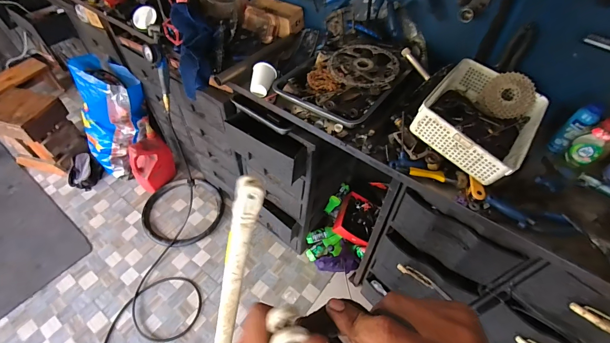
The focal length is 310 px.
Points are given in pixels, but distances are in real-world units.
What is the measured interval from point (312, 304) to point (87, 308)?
96.2 cm

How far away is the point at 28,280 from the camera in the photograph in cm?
134.8

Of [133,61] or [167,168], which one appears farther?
[167,168]

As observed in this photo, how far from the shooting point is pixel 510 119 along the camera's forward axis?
84.1cm

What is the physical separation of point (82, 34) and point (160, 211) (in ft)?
3.176

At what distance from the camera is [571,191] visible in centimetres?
75.0

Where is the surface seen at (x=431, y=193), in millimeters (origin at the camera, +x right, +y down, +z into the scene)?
(308, 54, 753)

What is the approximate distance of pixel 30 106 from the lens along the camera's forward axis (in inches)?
59.49

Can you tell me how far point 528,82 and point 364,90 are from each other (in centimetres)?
42.8

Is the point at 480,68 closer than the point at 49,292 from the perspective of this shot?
Yes

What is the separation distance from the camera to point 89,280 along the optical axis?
1.393m

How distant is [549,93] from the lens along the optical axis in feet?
2.594

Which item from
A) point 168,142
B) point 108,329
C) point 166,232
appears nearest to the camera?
point 108,329

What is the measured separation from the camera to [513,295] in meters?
0.819

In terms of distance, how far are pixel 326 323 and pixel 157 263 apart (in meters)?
1.458

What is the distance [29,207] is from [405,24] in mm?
1959

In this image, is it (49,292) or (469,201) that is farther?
(49,292)

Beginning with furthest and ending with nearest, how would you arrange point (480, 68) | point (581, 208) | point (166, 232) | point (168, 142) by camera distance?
point (168, 142)
point (166, 232)
point (480, 68)
point (581, 208)

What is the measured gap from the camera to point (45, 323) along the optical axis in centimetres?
128.7

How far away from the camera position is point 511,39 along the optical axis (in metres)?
0.800

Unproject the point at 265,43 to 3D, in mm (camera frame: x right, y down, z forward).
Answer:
(-140, -459, 1108)

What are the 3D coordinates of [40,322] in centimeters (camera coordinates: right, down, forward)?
(-109.8, 62.9, 128.6)

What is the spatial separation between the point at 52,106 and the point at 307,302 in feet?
5.371
